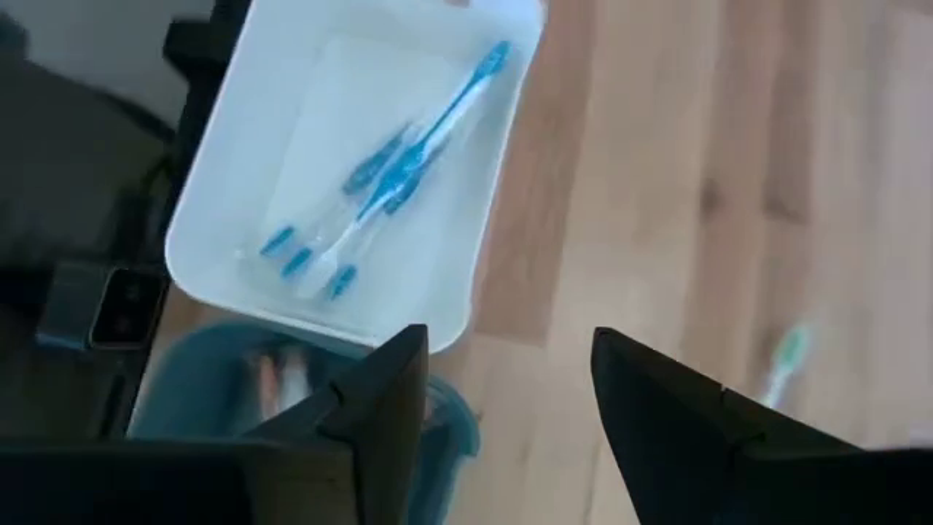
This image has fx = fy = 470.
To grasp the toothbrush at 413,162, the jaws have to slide left.
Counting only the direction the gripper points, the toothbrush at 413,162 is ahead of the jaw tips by 17.3 cm.
